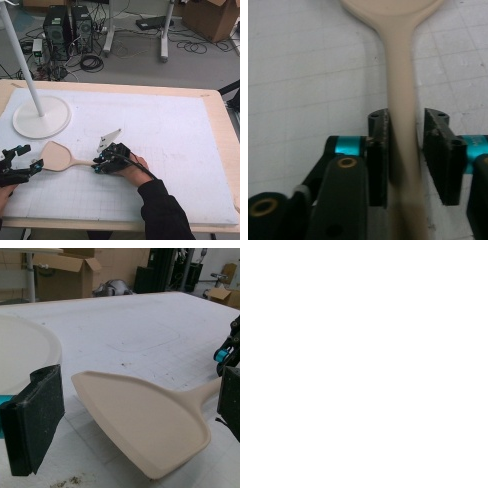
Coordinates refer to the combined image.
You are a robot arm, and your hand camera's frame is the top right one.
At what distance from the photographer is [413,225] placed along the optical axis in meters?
0.080

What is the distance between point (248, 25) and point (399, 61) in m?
0.118

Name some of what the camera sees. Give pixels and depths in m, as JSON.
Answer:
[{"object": "handle", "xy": [399, 100], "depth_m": 0.101}]

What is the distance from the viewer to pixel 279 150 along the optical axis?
11.8 cm

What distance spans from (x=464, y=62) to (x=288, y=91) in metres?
0.108

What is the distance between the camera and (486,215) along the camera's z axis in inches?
2.32

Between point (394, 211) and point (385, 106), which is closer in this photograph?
point (394, 211)

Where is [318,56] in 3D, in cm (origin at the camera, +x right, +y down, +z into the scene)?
(-3.2, -4.1, 14.2)

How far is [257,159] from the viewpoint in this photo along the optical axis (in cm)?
11.7

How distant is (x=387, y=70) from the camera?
118 millimetres

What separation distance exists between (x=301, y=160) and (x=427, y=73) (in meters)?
0.086

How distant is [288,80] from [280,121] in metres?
0.028

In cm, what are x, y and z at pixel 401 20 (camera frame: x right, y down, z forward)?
(2.0, -6.0, 13.0)

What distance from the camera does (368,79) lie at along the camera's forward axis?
0.130 m

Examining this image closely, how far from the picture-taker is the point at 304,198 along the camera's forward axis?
0.063m

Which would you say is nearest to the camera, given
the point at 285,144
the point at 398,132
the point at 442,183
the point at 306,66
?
the point at 442,183

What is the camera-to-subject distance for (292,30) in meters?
0.155

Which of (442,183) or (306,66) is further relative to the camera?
(306,66)
